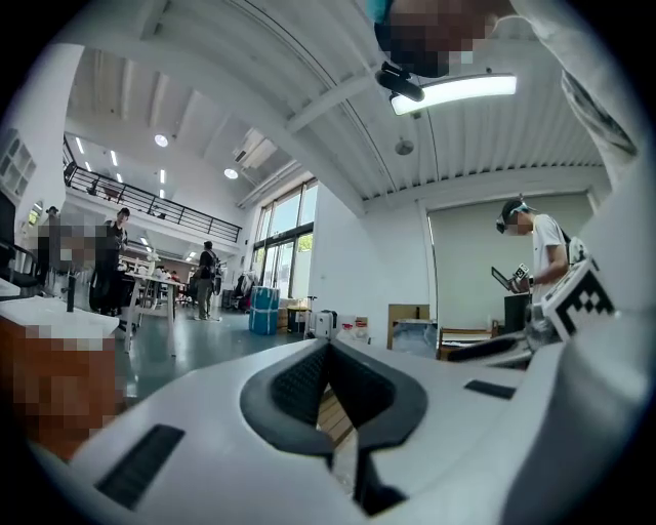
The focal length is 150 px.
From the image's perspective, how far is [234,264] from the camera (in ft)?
21.70

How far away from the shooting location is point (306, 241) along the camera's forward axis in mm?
4441

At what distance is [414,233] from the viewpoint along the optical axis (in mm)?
2384

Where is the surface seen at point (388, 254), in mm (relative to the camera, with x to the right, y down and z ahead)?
(1095, -120, 2574)

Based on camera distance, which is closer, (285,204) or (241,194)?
(285,204)

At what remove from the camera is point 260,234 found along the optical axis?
20.620ft

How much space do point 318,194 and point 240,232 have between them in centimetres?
482.5

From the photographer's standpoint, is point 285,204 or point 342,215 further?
point 285,204

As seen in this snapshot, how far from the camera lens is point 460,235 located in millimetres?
2073

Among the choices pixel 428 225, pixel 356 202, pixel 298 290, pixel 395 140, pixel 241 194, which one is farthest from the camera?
pixel 241 194

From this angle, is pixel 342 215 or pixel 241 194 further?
pixel 241 194

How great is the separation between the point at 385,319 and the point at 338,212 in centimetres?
242.4

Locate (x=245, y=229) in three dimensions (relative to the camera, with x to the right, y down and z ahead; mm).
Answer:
(-3712, -1505, 6596)

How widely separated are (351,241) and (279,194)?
168.93 inches

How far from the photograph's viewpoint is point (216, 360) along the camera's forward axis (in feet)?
4.22

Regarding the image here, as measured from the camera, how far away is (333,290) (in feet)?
10.11

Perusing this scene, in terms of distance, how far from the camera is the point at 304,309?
3160 mm

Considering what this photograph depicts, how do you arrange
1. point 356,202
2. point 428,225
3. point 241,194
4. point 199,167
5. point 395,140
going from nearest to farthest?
point 395,140 → point 428,225 → point 356,202 → point 199,167 → point 241,194

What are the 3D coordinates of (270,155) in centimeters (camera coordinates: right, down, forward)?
(-195.9, -374.0, 463.1)

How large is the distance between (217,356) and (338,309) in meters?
2.14

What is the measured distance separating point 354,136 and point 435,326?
2.44m

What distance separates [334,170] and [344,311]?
7.951ft

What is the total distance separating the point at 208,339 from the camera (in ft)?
5.99
